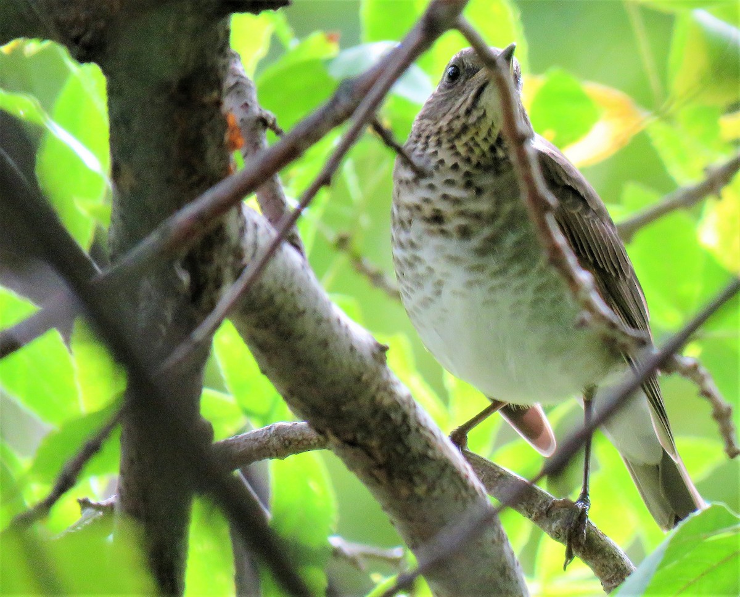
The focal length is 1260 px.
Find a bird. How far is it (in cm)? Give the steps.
Position in the image: (517, 284)
Edge pixels: (425, 103), (661, 527)
Span in pixels = sqrt((661 - 425)**2 + (527 - 103)**2) = 485 px
Actual span ~ 12.5 cm
Depth = focal length * actual span / span in pixels = 1260 * 12.5 / 485 = 32.5 cm
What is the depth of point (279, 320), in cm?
22.9
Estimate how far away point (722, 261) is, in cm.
37.3
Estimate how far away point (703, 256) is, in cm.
36.7
